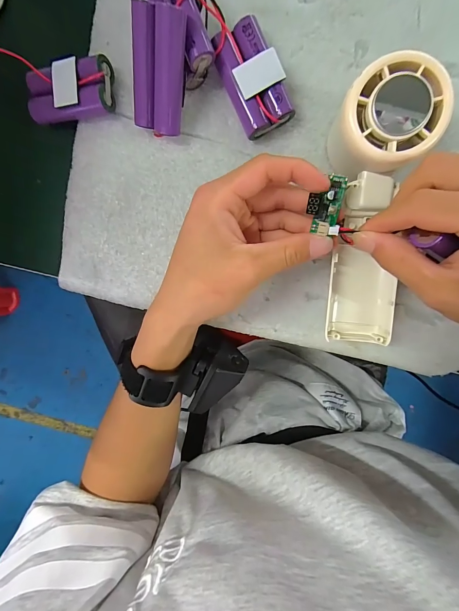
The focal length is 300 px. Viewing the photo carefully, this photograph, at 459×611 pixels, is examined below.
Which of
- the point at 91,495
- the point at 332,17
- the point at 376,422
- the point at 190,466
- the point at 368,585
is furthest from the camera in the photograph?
the point at 376,422

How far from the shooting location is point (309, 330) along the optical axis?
0.235 meters

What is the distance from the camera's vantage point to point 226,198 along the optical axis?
17.3 centimetres

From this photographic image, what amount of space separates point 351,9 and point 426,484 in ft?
1.163

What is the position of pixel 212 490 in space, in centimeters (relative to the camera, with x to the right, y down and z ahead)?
(-1.5, 16.4, 26.7)

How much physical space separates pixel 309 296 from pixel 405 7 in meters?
0.198

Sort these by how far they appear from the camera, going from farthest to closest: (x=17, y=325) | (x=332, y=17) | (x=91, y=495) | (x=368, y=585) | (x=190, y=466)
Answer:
1. (x=17, y=325)
2. (x=190, y=466)
3. (x=91, y=495)
4. (x=332, y=17)
5. (x=368, y=585)

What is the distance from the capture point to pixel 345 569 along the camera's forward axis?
18.5 centimetres

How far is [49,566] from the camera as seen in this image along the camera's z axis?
8.16 inches

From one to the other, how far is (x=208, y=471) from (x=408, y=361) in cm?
21.9

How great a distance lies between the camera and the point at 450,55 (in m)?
0.203

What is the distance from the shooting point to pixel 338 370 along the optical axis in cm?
40.5

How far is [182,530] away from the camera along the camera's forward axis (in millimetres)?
234

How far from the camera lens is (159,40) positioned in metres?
0.182

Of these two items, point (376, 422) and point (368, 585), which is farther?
point (376, 422)

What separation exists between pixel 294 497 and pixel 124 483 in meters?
0.142

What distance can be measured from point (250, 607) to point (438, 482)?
7.71 inches

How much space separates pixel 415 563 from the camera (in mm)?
167

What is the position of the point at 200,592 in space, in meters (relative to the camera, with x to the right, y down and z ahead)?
(-0.017, 0.166, 0.174)

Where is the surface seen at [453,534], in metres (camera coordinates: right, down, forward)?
(0.151, 0.154, 0.203)

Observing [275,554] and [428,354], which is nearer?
[275,554]

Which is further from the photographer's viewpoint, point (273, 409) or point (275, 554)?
point (273, 409)

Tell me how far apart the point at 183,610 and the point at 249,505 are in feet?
0.276
